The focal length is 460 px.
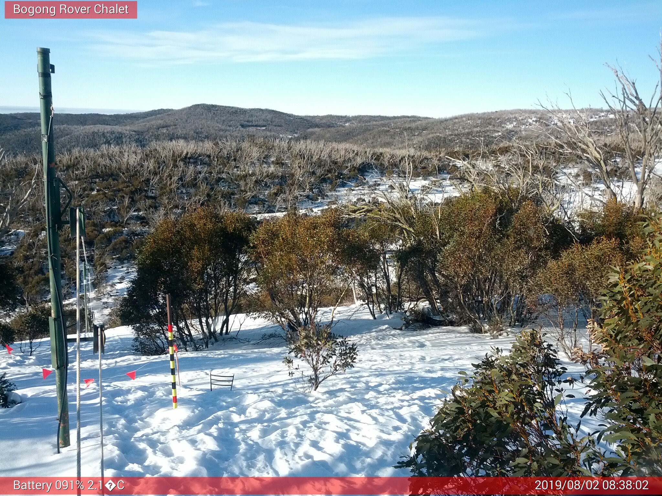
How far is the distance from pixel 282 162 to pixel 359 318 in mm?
33954

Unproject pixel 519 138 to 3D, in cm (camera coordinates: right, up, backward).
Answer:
(2027, 1176, -4966)

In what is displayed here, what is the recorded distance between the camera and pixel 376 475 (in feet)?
15.2

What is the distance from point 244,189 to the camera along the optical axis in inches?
1670

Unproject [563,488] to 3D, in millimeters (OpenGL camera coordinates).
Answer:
(1236, -1281, -2455)

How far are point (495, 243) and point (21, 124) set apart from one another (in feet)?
266

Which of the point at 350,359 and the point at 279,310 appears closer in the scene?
the point at 350,359

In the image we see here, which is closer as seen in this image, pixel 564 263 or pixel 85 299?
pixel 85 299

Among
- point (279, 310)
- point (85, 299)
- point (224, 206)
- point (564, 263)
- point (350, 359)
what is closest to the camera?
point (85, 299)

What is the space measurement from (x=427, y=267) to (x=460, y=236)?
2.59m

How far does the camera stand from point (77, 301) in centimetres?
341

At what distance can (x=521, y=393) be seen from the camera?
2.93m

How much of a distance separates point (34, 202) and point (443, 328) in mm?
33018

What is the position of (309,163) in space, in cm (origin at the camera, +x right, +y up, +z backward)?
(-225, 885, -4838)

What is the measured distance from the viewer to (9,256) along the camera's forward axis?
2902 centimetres

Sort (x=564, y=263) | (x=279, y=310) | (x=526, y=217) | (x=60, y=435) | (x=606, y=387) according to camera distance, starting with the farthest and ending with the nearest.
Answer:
(x=279, y=310) → (x=526, y=217) → (x=564, y=263) → (x=60, y=435) → (x=606, y=387)

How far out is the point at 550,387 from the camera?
11.2 ft

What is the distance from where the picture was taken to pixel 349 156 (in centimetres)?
5106

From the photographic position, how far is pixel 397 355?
11.4m

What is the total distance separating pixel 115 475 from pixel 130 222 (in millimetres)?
34625

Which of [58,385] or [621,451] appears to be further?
[58,385]

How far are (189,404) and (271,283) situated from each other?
8133 mm

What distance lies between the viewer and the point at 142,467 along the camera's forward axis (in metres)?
4.35
